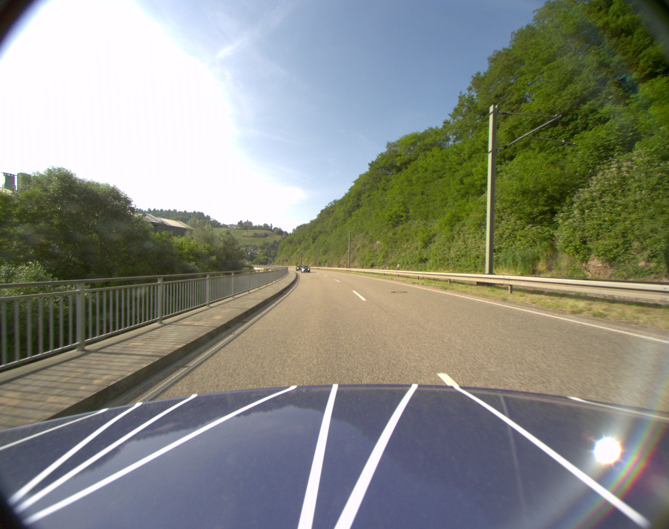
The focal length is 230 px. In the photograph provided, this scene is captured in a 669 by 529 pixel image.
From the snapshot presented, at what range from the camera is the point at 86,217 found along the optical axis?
22567 mm

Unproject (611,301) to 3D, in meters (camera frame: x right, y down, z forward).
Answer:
(6.80, 0.84, 5.80)

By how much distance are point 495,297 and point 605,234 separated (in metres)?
9.36

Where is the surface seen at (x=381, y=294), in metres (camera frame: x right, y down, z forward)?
(2.38, 1.41, 12.16)

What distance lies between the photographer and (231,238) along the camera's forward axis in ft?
224

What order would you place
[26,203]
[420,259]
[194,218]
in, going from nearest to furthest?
1. [26,203]
2. [420,259]
3. [194,218]

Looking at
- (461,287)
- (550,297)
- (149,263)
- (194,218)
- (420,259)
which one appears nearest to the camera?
(550,297)

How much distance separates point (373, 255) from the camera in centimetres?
5101

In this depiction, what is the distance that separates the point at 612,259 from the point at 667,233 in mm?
2322

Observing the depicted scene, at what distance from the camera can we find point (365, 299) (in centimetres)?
1067

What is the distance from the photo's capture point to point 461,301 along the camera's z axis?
904 cm

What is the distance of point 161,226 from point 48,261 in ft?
220

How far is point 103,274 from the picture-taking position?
2415 centimetres

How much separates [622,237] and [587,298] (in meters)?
9.56

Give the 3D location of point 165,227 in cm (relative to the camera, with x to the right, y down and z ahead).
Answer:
(-5755, -1347, 7952)

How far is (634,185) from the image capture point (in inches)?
459

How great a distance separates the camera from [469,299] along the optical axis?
929cm

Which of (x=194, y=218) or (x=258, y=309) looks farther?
(x=194, y=218)

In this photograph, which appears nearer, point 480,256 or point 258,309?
point 258,309

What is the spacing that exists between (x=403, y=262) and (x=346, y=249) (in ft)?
127

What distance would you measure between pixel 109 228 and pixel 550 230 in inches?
1498

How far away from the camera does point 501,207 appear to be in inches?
781

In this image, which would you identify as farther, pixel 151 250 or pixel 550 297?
pixel 151 250
